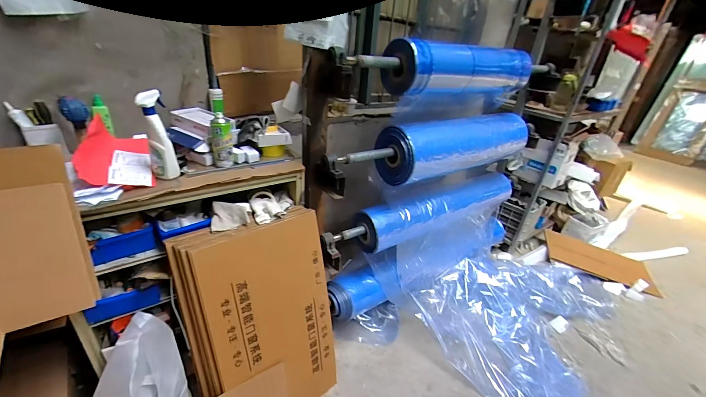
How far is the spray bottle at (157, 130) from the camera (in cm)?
92.3
